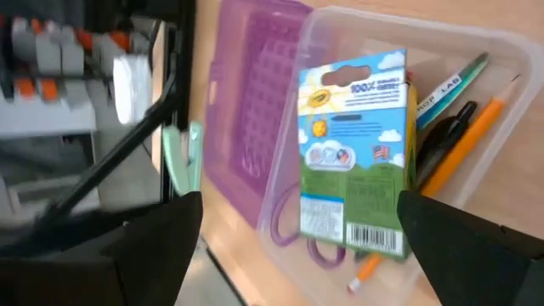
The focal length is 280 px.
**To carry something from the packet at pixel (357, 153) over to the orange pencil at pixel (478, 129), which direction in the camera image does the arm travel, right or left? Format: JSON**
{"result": "right"}

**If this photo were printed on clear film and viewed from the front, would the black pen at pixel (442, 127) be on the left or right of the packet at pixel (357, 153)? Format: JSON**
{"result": "right"}

